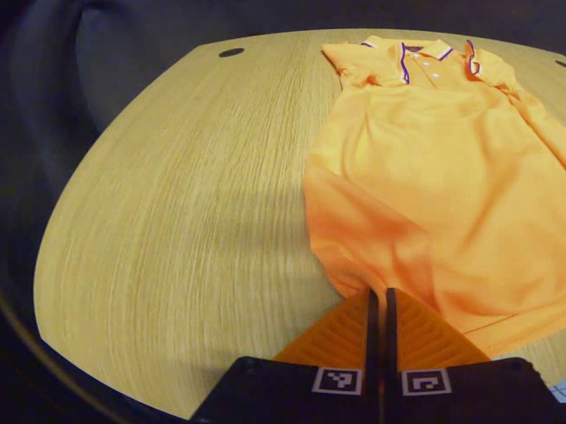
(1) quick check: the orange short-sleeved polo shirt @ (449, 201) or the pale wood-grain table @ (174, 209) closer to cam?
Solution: orange short-sleeved polo shirt
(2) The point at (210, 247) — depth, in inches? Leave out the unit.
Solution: 7.7
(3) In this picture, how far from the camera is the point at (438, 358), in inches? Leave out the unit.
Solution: 3.0
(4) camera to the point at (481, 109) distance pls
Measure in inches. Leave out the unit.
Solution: 9.2
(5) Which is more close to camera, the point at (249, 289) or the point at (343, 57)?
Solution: point at (249, 289)
